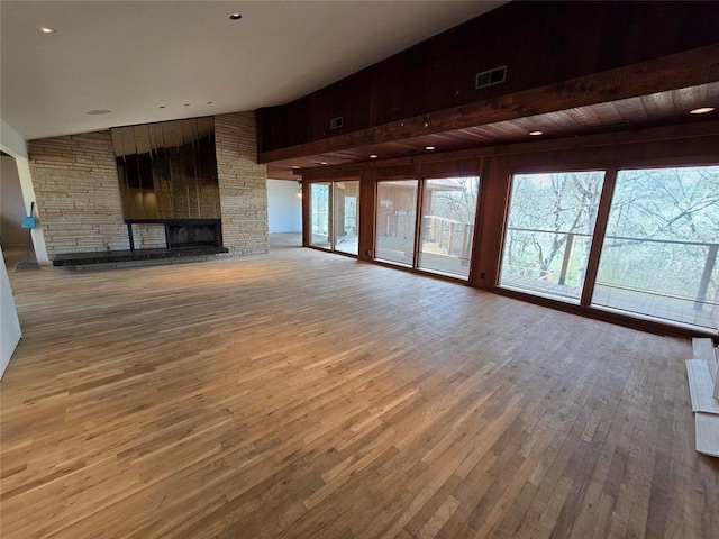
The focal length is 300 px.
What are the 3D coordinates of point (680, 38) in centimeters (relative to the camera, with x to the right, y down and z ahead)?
(237, -171, 224)

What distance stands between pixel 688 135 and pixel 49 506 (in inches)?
237

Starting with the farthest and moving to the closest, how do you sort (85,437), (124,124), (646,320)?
(124,124) > (646,320) > (85,437)

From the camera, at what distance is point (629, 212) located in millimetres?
4035

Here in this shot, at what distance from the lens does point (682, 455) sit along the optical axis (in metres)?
1.87

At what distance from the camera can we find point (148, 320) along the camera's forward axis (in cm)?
364

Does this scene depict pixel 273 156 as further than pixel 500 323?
Yes

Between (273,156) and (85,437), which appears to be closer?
(85,437)

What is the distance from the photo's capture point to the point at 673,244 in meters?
3.82

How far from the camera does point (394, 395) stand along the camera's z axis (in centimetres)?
235

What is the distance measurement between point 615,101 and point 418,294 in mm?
3244

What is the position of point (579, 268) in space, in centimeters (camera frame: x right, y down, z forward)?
(331, -1, 456)

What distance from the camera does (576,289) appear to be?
4.63 metres

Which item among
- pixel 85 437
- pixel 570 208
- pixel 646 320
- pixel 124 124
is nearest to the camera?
pixel 85 437

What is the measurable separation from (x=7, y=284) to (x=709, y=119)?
24.0 ft

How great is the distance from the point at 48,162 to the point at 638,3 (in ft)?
29.2

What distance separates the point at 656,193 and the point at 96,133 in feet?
31.6

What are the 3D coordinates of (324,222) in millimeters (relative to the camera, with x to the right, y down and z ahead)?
(-1131, -1490, 9680)

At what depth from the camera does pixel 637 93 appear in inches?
96.4

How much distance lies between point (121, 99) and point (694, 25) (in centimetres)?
593

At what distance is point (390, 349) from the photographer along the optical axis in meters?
3.07

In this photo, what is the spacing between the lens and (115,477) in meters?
1.61
